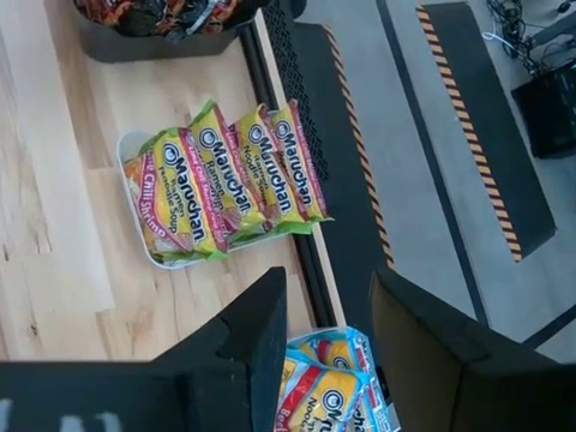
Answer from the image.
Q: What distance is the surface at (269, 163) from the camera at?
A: Around 0.40 metres.
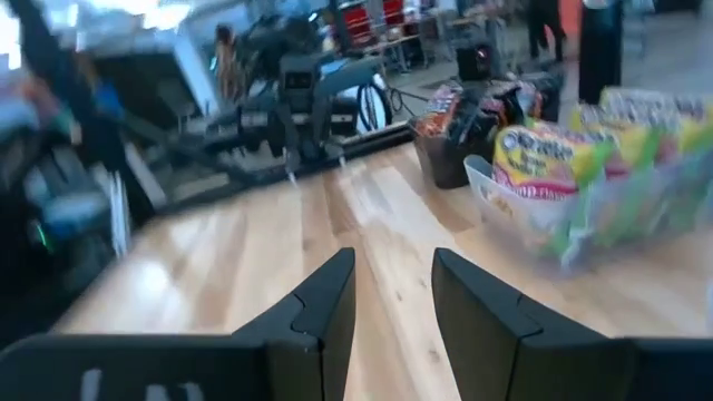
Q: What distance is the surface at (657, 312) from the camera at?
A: Around 0.24 metres.
